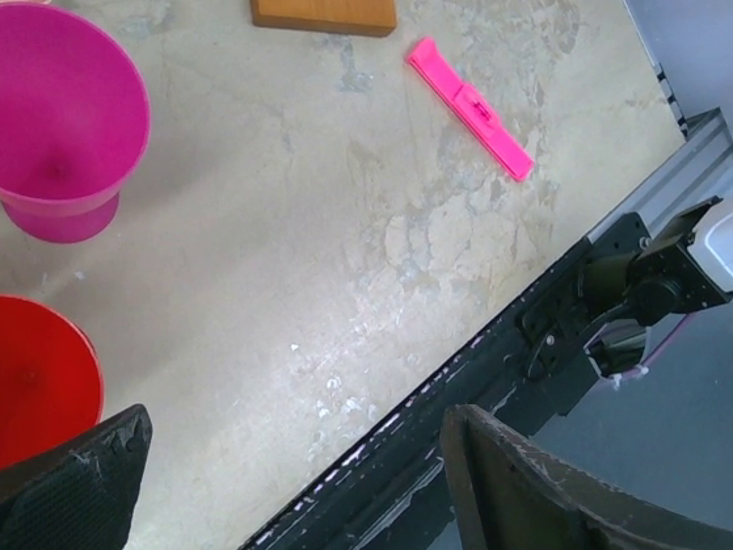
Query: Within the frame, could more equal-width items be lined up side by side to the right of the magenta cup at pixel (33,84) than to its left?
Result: Yes
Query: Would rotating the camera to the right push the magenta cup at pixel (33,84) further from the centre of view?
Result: Yes
